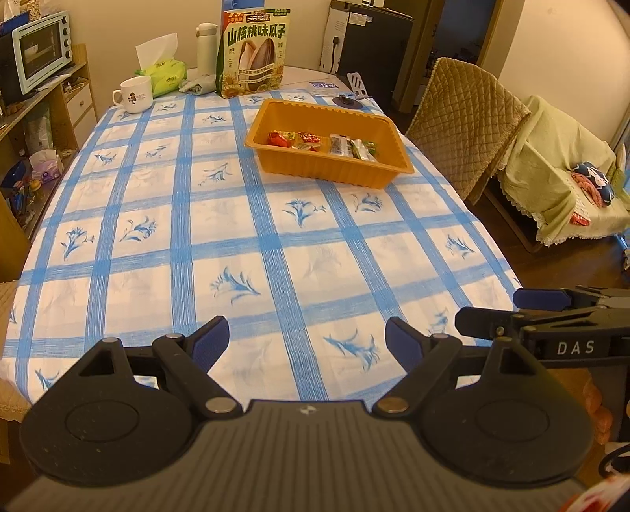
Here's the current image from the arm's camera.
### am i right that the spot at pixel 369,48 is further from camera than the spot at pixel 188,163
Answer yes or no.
Yes.

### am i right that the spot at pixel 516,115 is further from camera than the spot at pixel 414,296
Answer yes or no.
Yes.

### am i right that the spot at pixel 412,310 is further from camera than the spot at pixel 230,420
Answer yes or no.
Yes.

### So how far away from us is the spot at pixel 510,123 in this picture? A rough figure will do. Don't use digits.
Seventy-one centimetres.

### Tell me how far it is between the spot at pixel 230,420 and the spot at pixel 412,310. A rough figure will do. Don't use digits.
Thirty-four centimetres.

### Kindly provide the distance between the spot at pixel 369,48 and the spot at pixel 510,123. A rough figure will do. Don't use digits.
Sixty-six centimetres.

